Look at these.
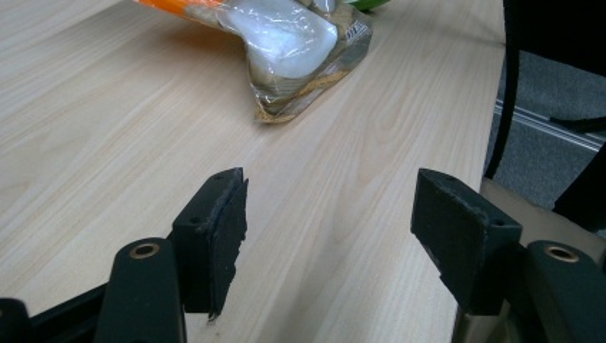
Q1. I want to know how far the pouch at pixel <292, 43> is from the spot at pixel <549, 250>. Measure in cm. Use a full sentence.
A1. The distance of the pouch at pixel <292, 43> from the spot at pixel <549, 250> is about 18.9 cm.

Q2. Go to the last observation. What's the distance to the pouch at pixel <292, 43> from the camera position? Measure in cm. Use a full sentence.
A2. The pouch at pixel <292, 43> is at a depth of 21.2 cm.

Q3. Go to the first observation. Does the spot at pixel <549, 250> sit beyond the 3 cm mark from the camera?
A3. Yep

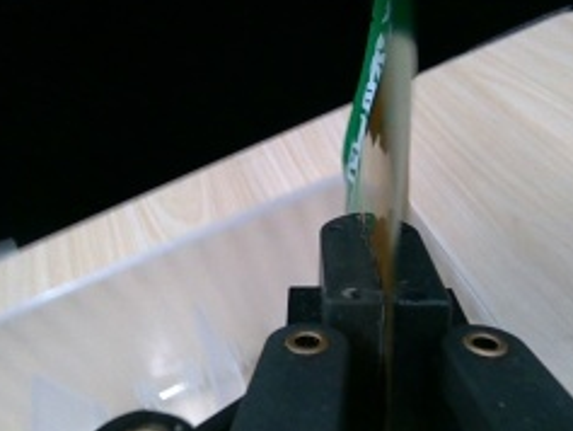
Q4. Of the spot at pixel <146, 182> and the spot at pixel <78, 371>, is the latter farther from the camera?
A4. Nope

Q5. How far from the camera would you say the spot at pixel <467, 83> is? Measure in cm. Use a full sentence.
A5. The picture puts the spot at pixel <467, 83> at a depth of 38.8 cm.

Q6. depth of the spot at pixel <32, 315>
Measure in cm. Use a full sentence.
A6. The depth at the spot at pixel <32, 315> is 21.8 cm.

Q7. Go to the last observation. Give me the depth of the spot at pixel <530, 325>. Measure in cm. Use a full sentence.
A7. Relative to the camera, the spot at pixel <530, 325> sits at a depth of 25.4 cm.

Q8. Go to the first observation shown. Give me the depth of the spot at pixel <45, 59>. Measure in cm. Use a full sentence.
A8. The spot at pixel <45, 59> is at a depth of 23.4 cm.

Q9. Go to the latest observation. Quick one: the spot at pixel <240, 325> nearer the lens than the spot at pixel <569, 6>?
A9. Yep

